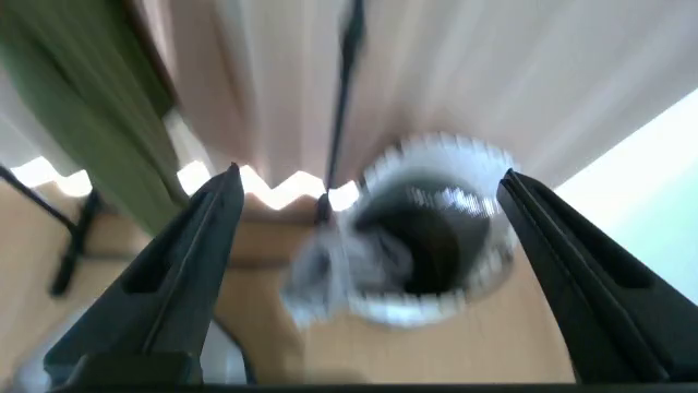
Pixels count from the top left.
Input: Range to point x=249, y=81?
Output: around 80.0 cm
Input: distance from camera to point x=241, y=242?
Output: around 108.5 cm
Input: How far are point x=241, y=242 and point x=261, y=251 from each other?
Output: around 6.6 cm
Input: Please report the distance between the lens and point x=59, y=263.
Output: around 98.9 cm
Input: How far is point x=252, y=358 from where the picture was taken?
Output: around 96.6 cm
